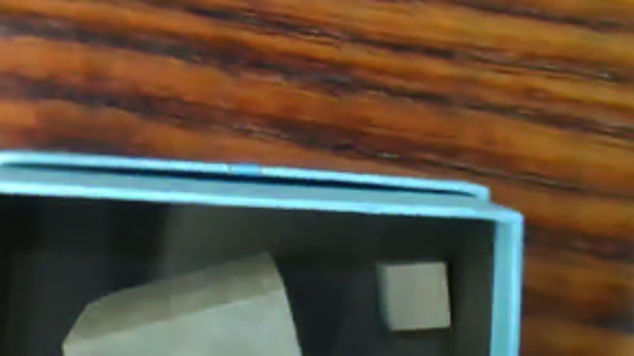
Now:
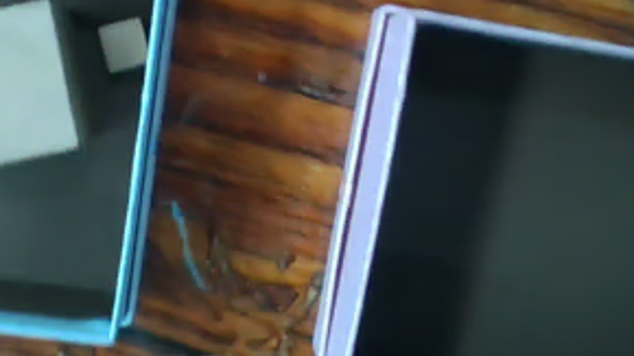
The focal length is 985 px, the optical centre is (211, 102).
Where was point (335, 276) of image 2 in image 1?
out of view
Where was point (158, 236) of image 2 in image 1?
out of view
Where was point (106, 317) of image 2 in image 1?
out of view
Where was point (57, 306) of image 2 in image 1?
out of view
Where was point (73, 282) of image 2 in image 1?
out of view
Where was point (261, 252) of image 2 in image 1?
out of view
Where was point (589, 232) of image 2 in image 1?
out of view
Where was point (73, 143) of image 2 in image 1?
out of view
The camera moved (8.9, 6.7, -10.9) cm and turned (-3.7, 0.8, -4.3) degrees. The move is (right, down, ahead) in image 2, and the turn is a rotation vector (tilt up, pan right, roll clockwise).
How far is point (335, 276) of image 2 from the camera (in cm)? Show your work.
In image 1: out of view, so can't triangulate
Depth by eye: about 42.0 cm
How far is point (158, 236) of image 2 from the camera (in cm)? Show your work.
In image 1: out of view, so can't triangulate
Depth by eye: about 44.4 cm
